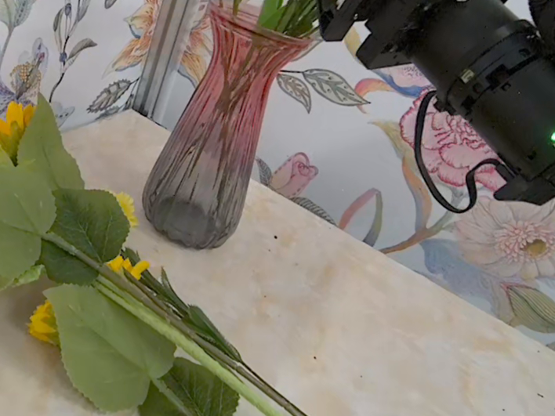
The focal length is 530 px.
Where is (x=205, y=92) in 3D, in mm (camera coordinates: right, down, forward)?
(-68, -101, 487)

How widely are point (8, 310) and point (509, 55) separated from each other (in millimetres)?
356

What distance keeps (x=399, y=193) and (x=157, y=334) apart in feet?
1.594

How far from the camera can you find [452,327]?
0.640 meters

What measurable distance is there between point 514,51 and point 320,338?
27.8cm

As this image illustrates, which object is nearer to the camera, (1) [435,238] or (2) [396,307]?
(2) [396,307]

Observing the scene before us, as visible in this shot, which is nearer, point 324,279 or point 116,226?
point 116,226

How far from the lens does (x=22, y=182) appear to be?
323 mm

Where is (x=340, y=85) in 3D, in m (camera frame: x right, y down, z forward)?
(0.075, -0.155, 0.748)

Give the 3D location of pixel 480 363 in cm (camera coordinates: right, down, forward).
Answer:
(18.1, 13.7, 60.2)

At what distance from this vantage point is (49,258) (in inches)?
13.24

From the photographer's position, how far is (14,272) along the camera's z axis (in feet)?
1.036

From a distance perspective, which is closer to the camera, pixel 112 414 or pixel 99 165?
pixel 112 414

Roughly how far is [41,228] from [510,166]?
28.3 cm

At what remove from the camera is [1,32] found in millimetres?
463

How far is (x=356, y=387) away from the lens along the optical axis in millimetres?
487

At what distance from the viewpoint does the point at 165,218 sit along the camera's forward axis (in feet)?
1.716

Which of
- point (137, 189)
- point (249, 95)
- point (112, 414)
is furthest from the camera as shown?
point (137, 189)

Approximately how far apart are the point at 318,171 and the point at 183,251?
320mm

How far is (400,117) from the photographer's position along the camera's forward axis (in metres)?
0.742

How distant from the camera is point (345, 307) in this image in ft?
1.889

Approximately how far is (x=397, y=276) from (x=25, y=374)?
1.490 feet

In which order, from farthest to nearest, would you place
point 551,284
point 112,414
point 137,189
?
point 551,284, point 137,189, point 112,414
